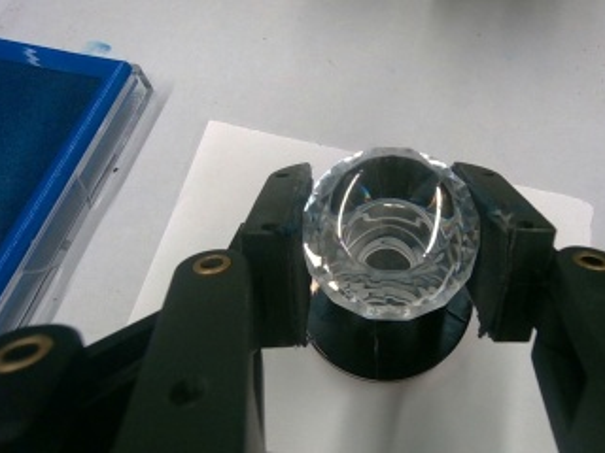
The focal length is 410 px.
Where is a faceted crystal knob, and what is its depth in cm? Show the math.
Location: (390, 219)
Endpoints: (390, 148), (390, 319)
Apparent span = 319 - 148 = 171 px
True span: about 3.9 cm
Depth = focal length * true span / apparent span = 410 * 3.9 / 171 = 9.4 cm
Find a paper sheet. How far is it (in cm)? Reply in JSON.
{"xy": [467, 408], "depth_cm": 12.3}
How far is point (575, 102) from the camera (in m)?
0.167
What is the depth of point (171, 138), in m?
0.161
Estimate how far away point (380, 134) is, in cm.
16.1
